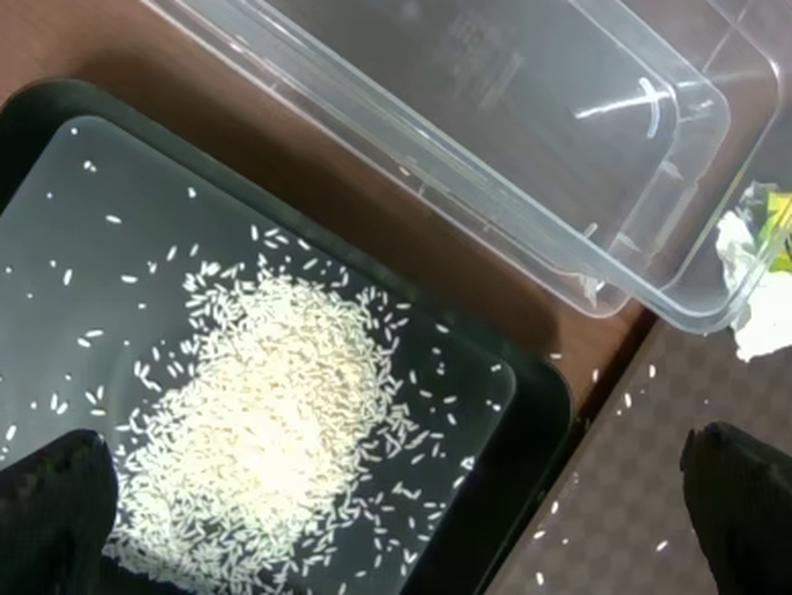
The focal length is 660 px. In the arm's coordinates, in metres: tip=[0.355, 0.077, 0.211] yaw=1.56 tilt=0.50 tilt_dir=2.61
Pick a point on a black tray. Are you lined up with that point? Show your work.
Black tray: at (74, 164)
Spot straight below the gripper: (268, 287)
Offset right in the picture ≈ -0.082 m
Offset up in the picture ≈ 0.054 m
Picture right, in the arm's axes = (cos(yaw), sin(yaw)) = (cos(1.56), sin(1.56)) = (0.011, 1.000)
Picture up, in the arm's axes = (-sin(yaw), cos(yaw)) = (-1.000, 0.011)
Move = offset right × picture right + offset up × picture up = -0.082 × (0.011, 1.000) + 0.054 × (-1.000, 0.011) = (-0.055, -0.081) m
Goal = tip + move = (0.355, 0.077) + (-0.055, -0.081) = (0.300, -0.004) m
Distance to move = √((-0.055)² + (-0.081)²) = 0.098 m
Lined up (within 0.02 m)? 0.098 ≥ 0.02, so no
